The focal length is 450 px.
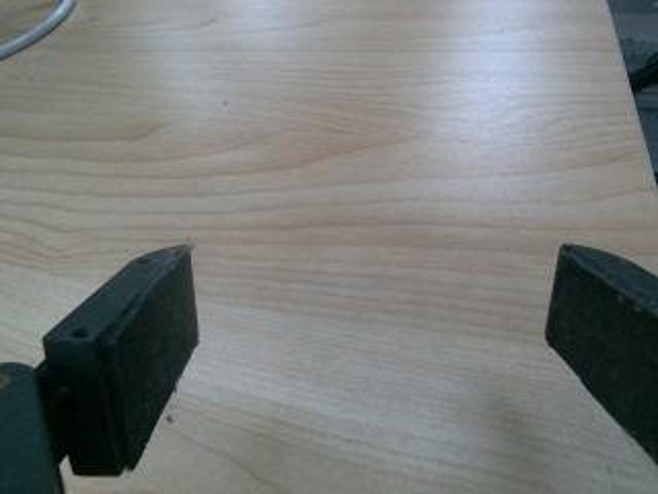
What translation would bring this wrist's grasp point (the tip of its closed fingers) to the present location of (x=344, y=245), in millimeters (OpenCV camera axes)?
(-5, -7, 43)

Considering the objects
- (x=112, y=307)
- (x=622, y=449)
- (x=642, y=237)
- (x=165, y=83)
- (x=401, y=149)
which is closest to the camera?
(x=112, y=307)

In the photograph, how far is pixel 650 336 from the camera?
0.225 feet

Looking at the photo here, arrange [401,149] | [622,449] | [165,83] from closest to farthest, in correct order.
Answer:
[622,449]
[401,149]
[165,83]

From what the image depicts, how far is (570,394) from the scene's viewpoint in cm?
11.8

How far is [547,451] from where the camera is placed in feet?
0.36

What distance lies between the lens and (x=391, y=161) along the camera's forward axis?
178mm

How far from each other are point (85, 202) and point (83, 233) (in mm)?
17

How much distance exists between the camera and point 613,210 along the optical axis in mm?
152

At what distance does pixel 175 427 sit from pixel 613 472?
11.3 centimetres

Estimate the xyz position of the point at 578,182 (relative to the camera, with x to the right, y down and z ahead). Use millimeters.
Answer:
(91, -24, 161)

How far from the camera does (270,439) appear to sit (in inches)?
4.71

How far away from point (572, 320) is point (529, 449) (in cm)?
4.3

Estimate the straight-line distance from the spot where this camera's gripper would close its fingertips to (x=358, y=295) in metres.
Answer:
0.03

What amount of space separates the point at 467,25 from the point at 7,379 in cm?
24.6

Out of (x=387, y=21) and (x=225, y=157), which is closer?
(x=225, y=157)

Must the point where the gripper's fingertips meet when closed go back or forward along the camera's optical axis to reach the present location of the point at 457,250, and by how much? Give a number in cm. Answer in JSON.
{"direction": "forward", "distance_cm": 3.7}

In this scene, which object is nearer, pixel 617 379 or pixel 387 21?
pixel 617 379

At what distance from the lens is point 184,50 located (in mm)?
247

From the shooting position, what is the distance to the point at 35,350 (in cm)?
14.3

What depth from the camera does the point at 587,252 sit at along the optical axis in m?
0.09

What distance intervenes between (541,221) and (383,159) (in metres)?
0.06

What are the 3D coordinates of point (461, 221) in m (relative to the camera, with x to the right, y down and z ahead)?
(0.047, -0.009, 0.156)

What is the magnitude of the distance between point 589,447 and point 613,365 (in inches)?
1.82

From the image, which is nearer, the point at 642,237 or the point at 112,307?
the point at 112,307

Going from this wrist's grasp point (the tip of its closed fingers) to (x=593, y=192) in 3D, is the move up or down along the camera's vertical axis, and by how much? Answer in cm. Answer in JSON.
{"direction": "up", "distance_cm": 2.6}

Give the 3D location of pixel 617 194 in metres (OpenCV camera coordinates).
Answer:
(0.102, -0.019, 0.156)
